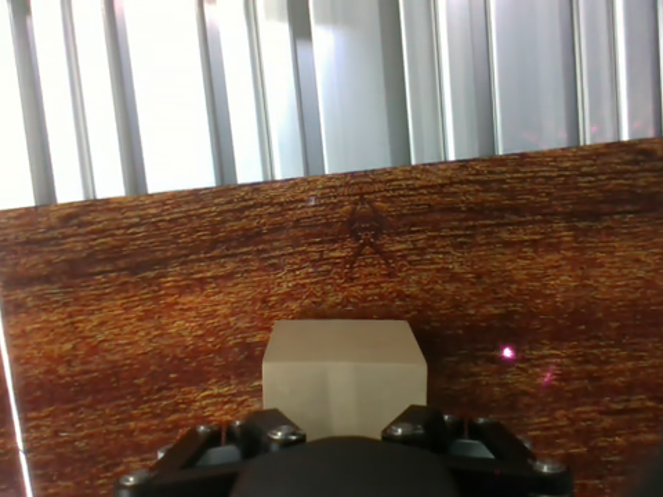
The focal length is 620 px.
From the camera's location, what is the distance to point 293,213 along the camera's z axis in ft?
0.930

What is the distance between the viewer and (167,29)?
279 millimetres

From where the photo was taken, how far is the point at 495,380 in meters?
0.290

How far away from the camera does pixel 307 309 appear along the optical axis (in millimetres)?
288

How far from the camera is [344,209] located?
0.929 ft

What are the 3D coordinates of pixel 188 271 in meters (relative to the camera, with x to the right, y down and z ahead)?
(-0.065, 0.010, 0.286)

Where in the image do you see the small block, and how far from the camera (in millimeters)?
[343,376], 194 millimeters

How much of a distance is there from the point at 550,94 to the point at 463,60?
0.140 feet

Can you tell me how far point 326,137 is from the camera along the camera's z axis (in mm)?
283

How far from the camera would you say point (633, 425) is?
0.292 metres

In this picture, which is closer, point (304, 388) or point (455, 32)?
point (304, 388)

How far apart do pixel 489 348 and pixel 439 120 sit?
0.354 ft

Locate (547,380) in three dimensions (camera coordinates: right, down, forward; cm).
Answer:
(10.1, 6.2, 29.0)

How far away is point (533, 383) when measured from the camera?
0.290 meters

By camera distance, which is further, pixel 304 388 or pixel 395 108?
pixel 395 108

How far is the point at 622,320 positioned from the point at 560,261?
41mm

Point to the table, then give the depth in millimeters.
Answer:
(572,262), 285 millimeters

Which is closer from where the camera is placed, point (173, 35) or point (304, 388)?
point (304, 388)

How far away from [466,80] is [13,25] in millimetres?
201
